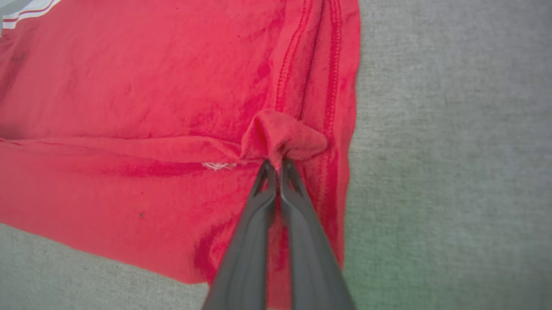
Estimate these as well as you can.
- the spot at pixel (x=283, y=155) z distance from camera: 100 mm
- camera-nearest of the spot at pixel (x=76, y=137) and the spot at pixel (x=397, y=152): The spot at pixel (x=397, y=152)
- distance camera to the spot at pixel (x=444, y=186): 96 mm
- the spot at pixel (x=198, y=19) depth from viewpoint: 152 mm
